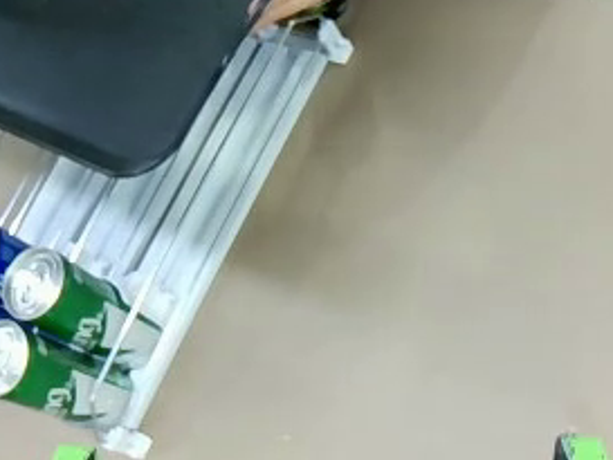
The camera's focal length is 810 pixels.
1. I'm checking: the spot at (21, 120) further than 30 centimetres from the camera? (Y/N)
Y
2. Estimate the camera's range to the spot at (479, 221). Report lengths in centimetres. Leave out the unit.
58.2
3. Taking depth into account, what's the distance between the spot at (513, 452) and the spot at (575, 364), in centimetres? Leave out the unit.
7.2
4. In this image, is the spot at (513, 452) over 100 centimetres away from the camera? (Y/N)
N
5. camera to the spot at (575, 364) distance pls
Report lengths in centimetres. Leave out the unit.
52.0
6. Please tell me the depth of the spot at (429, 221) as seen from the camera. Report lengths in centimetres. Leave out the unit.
59.6
